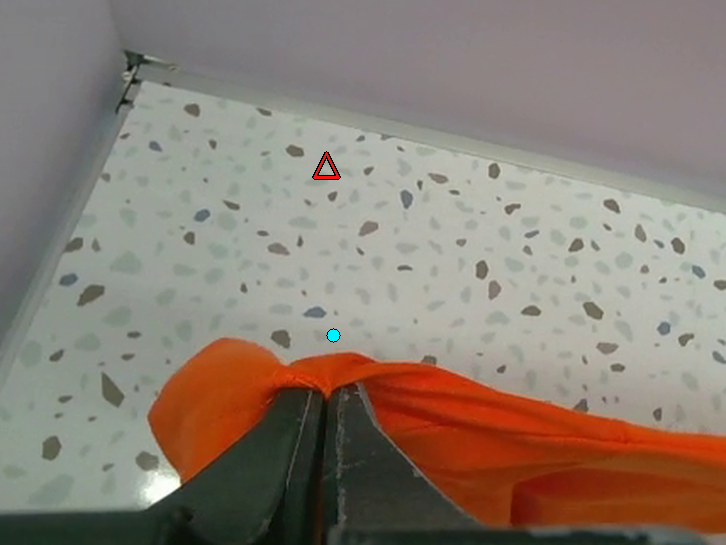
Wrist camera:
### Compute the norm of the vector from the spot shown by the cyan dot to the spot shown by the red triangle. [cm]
18.4

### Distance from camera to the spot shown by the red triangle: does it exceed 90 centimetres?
No.

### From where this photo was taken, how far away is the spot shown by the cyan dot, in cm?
58.9

